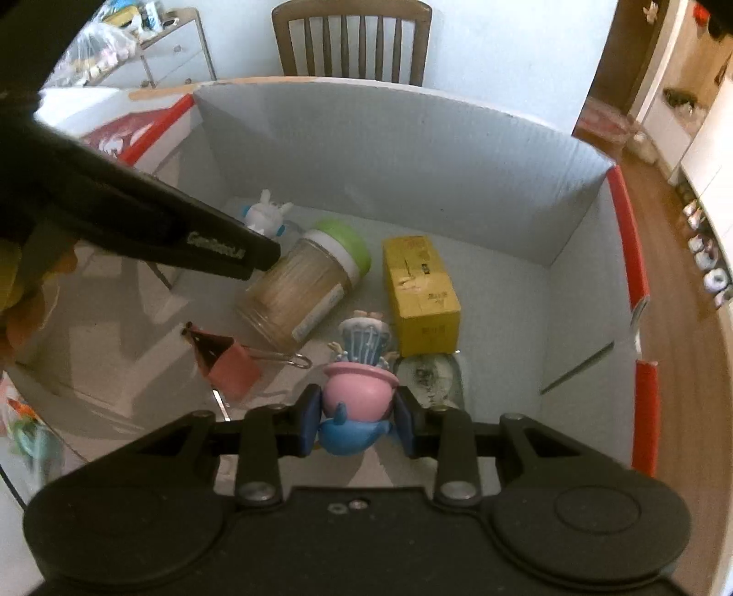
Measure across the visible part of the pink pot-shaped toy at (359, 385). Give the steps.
True size ≈ 2.2 cm
Opposite edges: (355, 420), (362, 364)
Size in pixels = √((362 − 355)² + (420 − 364)²) = 56 px
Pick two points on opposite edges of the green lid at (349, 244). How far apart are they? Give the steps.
True size ≈ 4.0 cm
Opposite edges: (323, 219), (370, 265)
Size in pixels = √((370 − 323)² + (265 − 219)²) = 66 px
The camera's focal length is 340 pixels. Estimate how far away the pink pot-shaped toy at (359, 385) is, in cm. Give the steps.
Depth = focal length × true size ÷ size in pixels = 340 × 2.2 ÷ 56 = 13.4 cm
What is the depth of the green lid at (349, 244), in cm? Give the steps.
Depth = focal length × true size ÷ size in pixels = 340 × 4.0 ÷ 66 = 20.6 cm
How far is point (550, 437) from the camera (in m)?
0.073
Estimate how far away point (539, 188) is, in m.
0.180
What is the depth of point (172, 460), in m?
0.060
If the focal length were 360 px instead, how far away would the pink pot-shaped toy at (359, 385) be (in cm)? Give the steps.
Depth = focal length × true size ÷ size in pixels = 360 × 2.2 ÷ 56 = 14.1 cm
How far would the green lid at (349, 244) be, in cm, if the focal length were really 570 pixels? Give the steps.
Depth = focal length × true size ÷ size in pixels = 570 × 4.0 ÷ 66 = 34.5 cm
